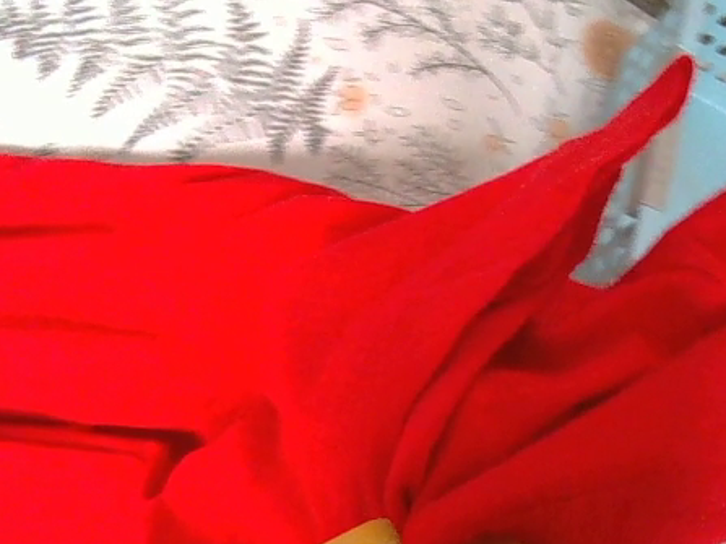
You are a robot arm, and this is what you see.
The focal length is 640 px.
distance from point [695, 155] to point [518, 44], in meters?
0.12 m.
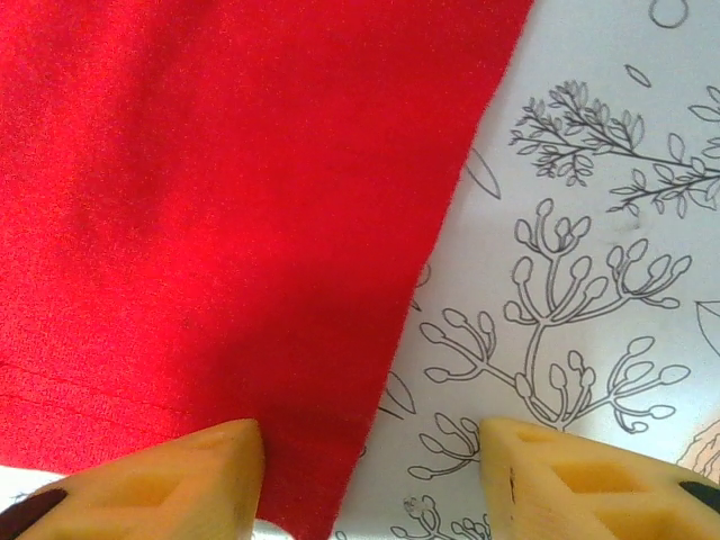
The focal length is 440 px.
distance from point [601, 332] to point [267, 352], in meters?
0.07 m.
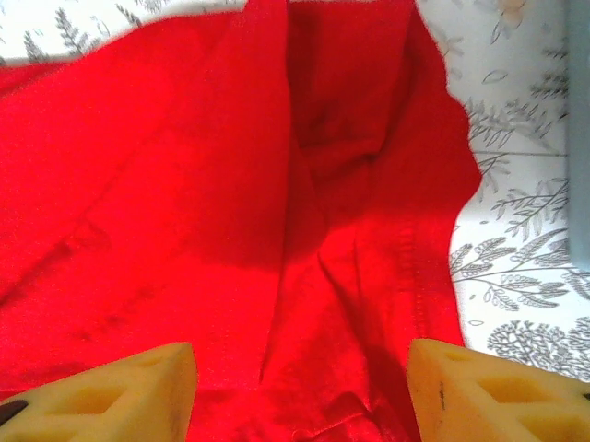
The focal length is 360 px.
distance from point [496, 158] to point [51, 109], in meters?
0.20 m.
